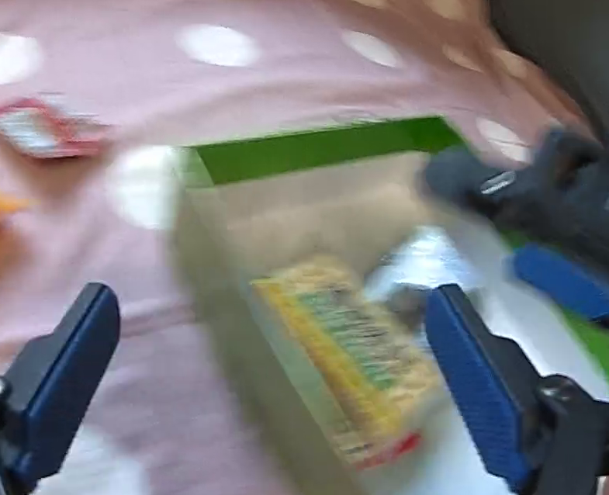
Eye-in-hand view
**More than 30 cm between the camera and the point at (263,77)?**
Yes.

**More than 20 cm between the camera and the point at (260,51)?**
Yes.

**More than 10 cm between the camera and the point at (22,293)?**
Yes.

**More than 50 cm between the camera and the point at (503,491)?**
No.

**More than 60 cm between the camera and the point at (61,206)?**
No.

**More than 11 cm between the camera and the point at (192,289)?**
Yes.

